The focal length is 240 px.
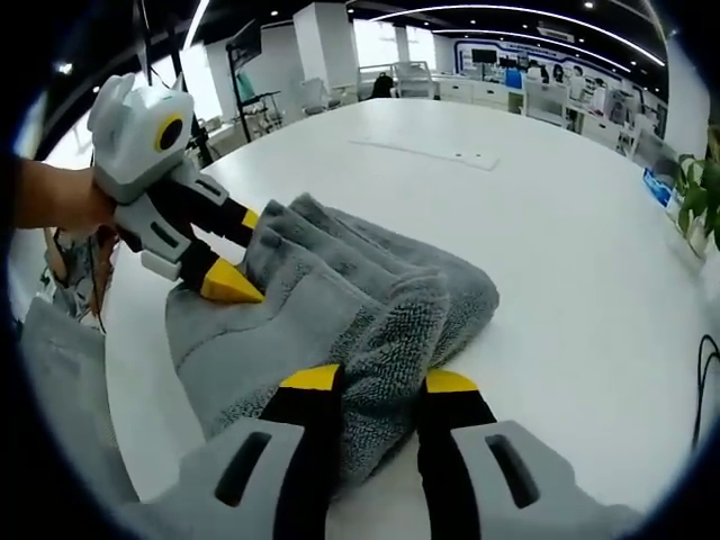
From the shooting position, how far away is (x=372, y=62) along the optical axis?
4051 millimetres

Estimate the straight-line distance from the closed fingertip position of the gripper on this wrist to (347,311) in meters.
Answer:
0.038

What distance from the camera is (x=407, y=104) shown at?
0.747m

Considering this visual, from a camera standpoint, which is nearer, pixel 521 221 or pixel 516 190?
pixel 521 221

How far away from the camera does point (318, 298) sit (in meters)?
0.136

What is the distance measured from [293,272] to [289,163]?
33.2cm

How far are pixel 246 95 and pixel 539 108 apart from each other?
259.2 cm

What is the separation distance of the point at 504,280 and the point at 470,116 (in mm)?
608

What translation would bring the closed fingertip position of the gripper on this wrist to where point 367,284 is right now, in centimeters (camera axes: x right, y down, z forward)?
(-1.4, -4.3, 0.8)

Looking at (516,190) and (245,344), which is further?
(516,190)

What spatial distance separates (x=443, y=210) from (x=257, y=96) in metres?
1.935

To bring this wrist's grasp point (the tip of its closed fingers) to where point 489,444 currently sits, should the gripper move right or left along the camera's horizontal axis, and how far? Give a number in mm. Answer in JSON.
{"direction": "right", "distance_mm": 24}

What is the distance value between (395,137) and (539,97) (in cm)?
231.0

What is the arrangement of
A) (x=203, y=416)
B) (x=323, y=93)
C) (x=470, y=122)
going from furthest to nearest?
(x=323, y=93) > (x=470, y=122) > (x=203, y=416)

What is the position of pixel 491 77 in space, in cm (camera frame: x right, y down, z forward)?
(278.0, -435.2, 376.3)

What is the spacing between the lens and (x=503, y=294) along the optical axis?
0.155 m

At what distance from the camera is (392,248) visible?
6.16 inches

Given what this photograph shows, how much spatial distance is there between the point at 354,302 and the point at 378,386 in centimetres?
5.1

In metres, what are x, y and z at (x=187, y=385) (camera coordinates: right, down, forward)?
(-0.117, 0.078, 0.101)

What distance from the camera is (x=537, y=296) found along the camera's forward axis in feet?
0.484

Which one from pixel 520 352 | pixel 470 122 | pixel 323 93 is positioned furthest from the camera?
pixel 323 93

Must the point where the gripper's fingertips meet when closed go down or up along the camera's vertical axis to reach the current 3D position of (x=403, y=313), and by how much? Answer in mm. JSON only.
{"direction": "up", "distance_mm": 34}

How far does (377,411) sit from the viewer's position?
8.7 centimetres

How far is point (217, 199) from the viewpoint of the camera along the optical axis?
165 mm

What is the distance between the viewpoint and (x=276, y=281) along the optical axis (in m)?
0.153

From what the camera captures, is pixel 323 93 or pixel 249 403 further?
pixel 323 93

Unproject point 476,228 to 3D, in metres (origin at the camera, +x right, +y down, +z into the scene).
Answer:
(0.098, -0.032, 0.207)
